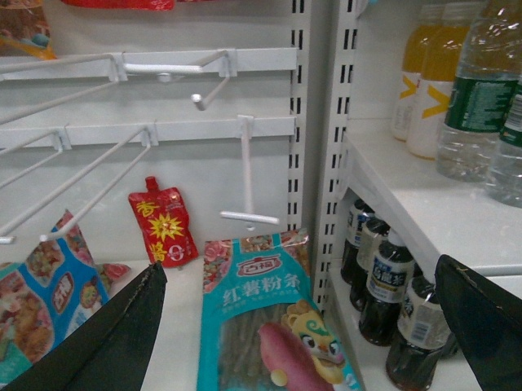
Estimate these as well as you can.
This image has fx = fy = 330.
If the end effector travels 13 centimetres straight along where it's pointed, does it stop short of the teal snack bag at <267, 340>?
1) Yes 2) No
1) Yes
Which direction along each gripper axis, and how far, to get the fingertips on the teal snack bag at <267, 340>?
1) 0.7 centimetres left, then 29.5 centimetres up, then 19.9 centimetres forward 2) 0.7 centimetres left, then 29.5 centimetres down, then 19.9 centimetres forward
2) 0.7 centimetres left, then 29.5 centimetres down, then 19.9 centimetres forward
